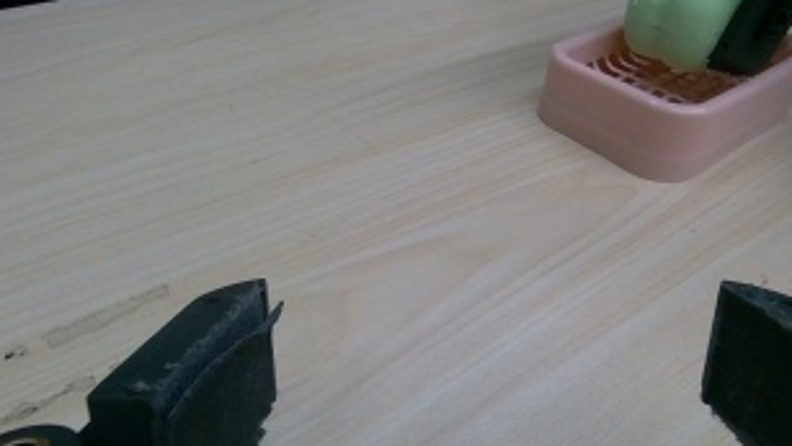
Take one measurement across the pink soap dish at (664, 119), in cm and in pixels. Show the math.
Real size: about 12.4 cm
Opposite edges: (543, 97), (785, 112)
Apparent size = sqrt((785 - 543)^2 + (112 - 97)^2) = 242 px
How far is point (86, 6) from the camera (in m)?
0.361
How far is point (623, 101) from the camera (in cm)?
24.3
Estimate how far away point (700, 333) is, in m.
0.190
